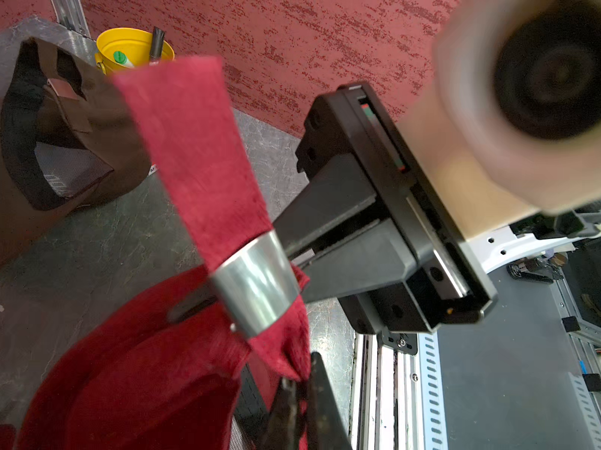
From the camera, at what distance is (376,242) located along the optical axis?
0.312ft

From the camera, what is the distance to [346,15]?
0.434 metres

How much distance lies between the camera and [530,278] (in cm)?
61.8

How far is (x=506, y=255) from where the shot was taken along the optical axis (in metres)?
0.312

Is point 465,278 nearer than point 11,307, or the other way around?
point 465,278

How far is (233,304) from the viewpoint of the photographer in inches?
2.64

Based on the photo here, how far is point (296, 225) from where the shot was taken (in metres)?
0.092

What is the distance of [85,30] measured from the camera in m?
0.546

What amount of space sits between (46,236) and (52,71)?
18.5 cm

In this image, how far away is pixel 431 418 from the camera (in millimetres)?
377

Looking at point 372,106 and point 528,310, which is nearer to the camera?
point 372,106

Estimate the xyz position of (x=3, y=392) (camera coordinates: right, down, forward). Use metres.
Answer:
(-0.286, 0.152, 0.247)

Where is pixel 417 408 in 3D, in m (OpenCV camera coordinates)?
(0.174, 0.255, 0.377)

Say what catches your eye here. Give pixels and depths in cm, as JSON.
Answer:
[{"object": "silver buckle", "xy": [256, 288], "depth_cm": 6.8}, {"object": "red strap", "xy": [194, 156], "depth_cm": 5.8}]

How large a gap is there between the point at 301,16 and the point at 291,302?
0.526 meters

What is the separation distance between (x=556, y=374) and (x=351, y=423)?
0.483 metres

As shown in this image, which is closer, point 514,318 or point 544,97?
point 544,97

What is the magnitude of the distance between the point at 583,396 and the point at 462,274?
0.712 meters
